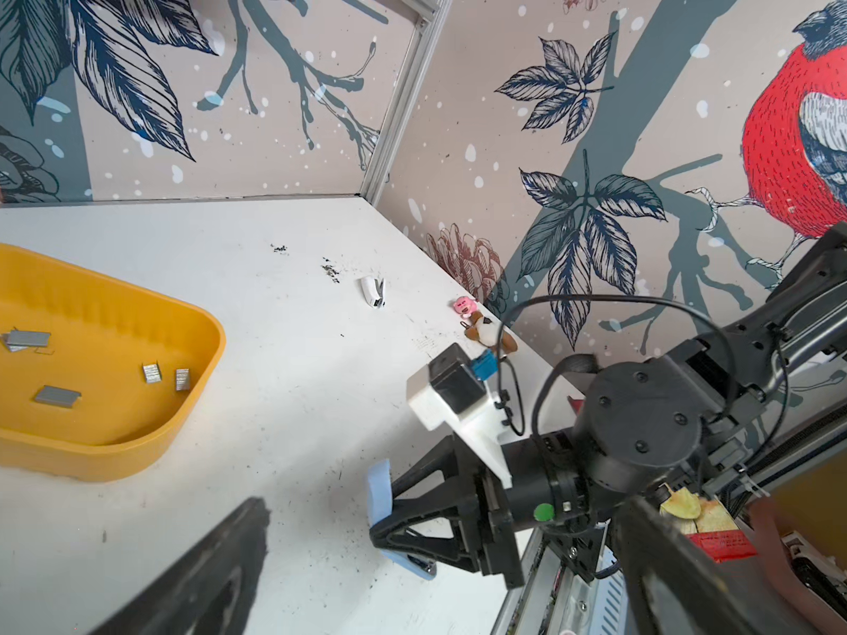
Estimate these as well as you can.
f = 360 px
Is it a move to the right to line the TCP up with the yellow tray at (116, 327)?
no
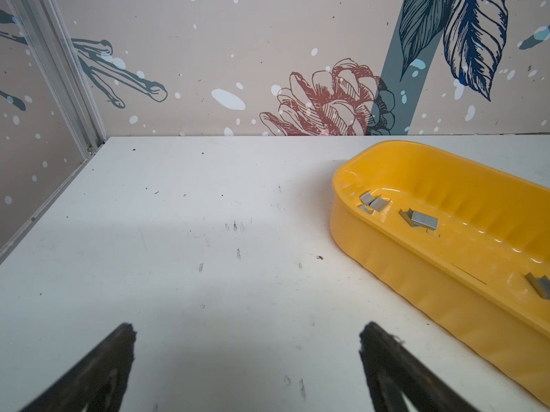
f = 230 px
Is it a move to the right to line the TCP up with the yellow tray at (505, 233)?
yes
